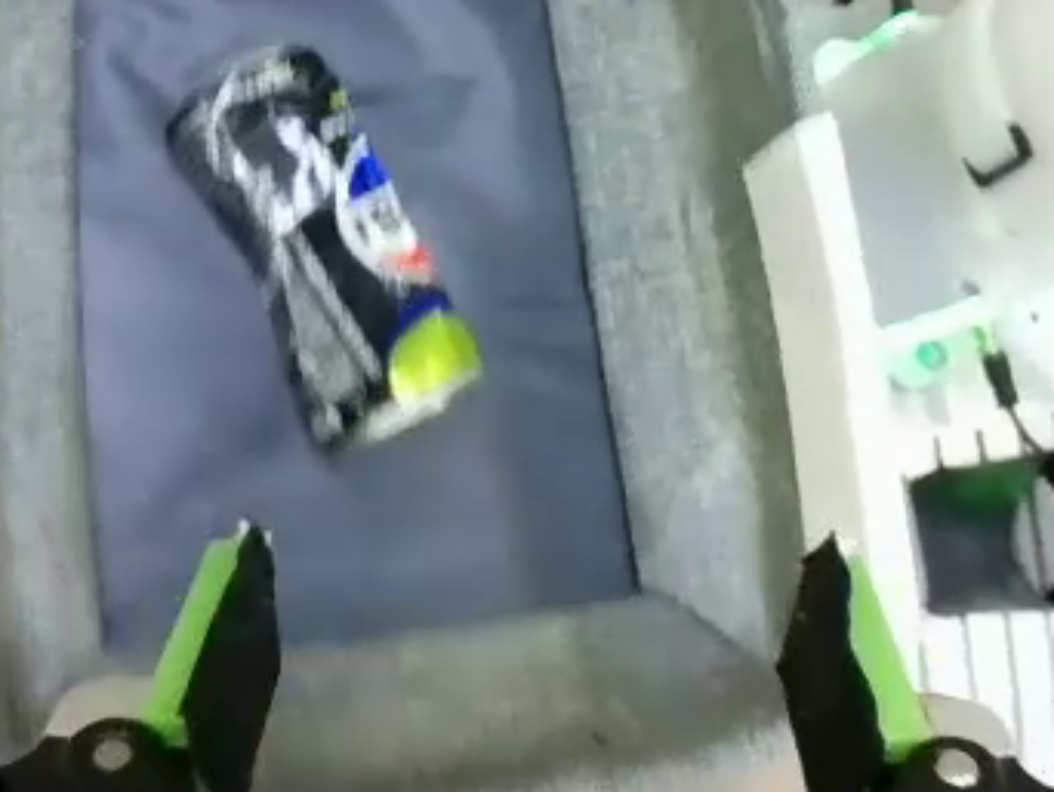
The estimated width of the dark printed can is 4.1 cm.
A ruler laid along the dark printed can would read about 10.8 cm.
